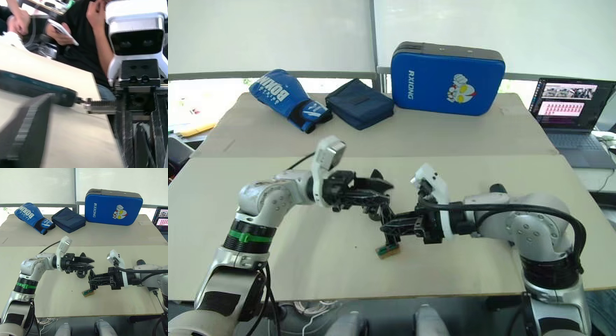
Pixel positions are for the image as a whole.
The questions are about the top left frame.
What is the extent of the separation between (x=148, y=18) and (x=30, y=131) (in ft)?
0.368

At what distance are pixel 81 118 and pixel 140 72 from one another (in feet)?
0.845

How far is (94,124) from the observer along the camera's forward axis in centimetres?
40.7

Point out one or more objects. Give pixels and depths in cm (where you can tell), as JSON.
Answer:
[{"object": "electric screwdriver", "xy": [32, 84], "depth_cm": 39.7}, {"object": "person", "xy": [101, 23]}]

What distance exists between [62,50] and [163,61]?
3.029ft

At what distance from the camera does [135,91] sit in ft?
0.562

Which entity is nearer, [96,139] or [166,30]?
[166,30]

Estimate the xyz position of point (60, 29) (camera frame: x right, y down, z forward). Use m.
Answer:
(-0.116, -0.277, 1.025)

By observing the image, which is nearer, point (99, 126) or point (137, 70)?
point (137, 70)

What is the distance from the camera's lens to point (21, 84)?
38.9cm

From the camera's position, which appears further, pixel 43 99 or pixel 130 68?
pixel 130 68

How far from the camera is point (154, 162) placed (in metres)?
0.147

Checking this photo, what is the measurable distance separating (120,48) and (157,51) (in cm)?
3.3

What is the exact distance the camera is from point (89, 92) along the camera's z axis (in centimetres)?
53.9

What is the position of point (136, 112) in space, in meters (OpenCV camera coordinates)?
(0.047, 0.026, 0.176)

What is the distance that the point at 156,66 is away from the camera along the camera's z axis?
0.172 m

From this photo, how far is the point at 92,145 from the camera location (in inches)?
13.41

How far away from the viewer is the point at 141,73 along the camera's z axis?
0.171 m
